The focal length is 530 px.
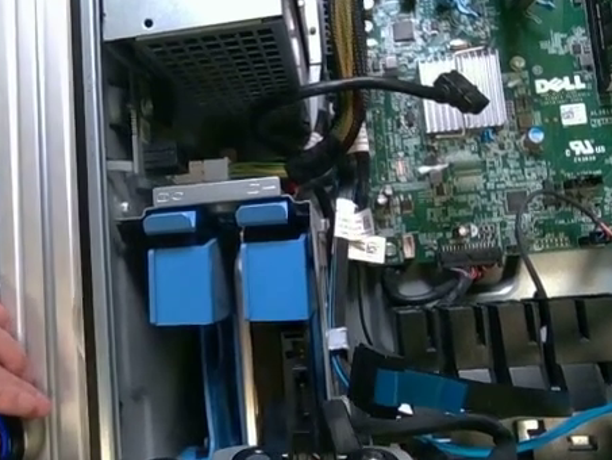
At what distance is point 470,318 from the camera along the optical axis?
235mm

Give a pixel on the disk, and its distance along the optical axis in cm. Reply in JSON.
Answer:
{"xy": [276, 276], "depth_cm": 17.8}

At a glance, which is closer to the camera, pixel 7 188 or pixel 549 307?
pixel 549 307

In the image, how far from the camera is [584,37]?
31.4cm

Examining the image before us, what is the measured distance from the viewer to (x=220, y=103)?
251 millimetres

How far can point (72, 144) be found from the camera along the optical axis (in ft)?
1.186

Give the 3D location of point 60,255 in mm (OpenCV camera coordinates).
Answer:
(-169, 17, 354)

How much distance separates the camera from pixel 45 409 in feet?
1.107

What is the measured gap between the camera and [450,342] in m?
0.234

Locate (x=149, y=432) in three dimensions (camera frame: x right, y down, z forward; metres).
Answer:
(-0.060, 0.078, 0.202)

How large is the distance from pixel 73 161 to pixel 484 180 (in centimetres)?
27.0

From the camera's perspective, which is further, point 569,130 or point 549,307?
point 569,130

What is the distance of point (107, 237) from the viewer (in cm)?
17.4

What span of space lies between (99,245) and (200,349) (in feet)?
0.202

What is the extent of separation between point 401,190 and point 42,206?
24.3cm

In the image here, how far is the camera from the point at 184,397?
233 mm

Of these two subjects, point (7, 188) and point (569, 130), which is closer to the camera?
point (569, 130)

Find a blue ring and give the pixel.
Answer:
(3, 433)

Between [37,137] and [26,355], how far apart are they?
151mm
